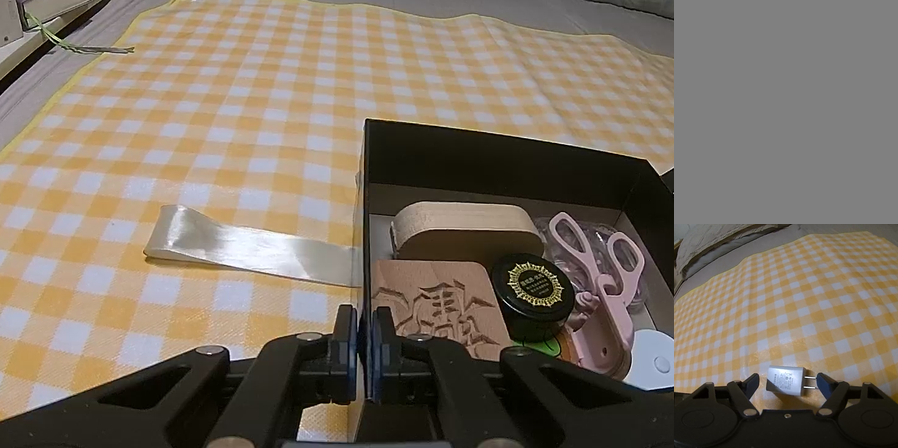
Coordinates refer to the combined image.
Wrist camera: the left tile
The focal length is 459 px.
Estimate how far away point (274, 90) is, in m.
0.399
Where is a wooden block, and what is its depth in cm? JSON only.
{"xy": [465, 230], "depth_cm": 22.5}
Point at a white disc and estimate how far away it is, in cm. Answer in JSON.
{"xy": [661, 367], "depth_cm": 18.9}
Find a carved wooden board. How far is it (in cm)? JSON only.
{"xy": [438, 308], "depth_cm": 19.6}
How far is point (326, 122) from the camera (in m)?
0.365
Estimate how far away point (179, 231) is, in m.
0.230
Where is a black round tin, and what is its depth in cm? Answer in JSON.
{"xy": [533, 290], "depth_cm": 21.2}
